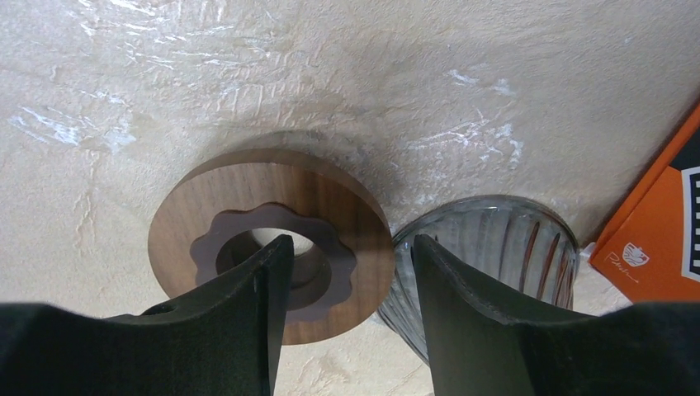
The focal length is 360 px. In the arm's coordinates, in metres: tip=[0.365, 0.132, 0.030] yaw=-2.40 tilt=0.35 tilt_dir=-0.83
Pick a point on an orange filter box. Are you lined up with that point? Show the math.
Orange filter box: at (645, 256)
Where the gripper would land: (352, 240)
Offset right in the image ≈ 0.123 m
Offset up in the image ≈ -0.005 m
Image right, in the arm's axes = (cos(yaw), sin(yaw)) = (cos(-2.40), sin(-2.40)) = (-0.737, -0.675)
Image up, in the arm's axes = (-sin(yaw), cos(yaw)) = (0.675, -0.737)
Move = offset right × image right + offset up × image up = 0.123 × (-0.737, -0.675) + (-0.005) × (0.675, -0.737) = (-0.094, -0.079) m
Target = tip + move = (0.365, 0.132) + (-0.094, -0.079) = (0.271, 0.053) m
Distance to move = √((-0.094)² + (-0.079)²) = 0.123 m
Lined up (within 0.02 m)? 0.123 ≥ 0.02, so no
